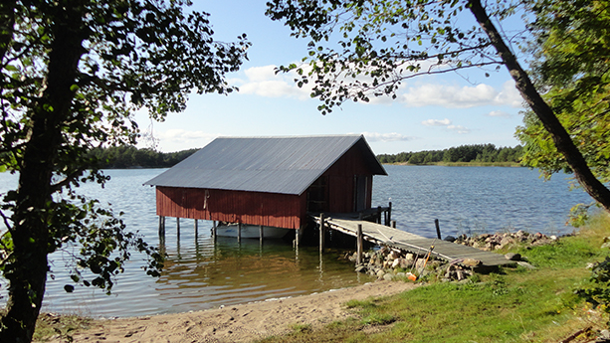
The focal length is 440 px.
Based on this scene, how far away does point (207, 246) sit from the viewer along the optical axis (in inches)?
1069

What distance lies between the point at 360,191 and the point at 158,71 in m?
23.9

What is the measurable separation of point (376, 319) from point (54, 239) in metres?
8.29

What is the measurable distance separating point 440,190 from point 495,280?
170ft

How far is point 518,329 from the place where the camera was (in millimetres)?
7793

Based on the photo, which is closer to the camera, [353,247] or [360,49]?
[360,49]

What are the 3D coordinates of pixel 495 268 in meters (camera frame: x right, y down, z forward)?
(6.00, 3.07, 13.87)

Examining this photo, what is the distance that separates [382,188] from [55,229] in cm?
6631

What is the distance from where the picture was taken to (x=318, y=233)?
28251 millimetres

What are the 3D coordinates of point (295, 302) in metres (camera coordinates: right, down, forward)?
(-0.30, 4.03, 13.61)

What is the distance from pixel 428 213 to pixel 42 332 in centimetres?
3227

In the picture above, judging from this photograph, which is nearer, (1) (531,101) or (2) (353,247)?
(1) (531,101)

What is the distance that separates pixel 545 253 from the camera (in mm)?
16253

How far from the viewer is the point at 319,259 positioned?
872 inches

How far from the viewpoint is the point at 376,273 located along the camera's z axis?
58.9ft

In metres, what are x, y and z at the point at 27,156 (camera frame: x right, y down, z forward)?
(-2.45, -0.13, 3.98)

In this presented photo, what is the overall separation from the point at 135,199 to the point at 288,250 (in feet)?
120

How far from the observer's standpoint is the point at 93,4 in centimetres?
377

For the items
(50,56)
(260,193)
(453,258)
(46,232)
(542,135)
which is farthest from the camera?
(260,193)

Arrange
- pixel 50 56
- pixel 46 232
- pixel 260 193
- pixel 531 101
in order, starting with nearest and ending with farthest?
pixel 46 232, pixel 50 56, pixel 531 101, pixel 260 193

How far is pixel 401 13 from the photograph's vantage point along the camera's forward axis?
20.0ft

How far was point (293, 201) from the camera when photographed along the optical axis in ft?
76.5

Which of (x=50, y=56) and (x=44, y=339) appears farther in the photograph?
(x=44, y=339)
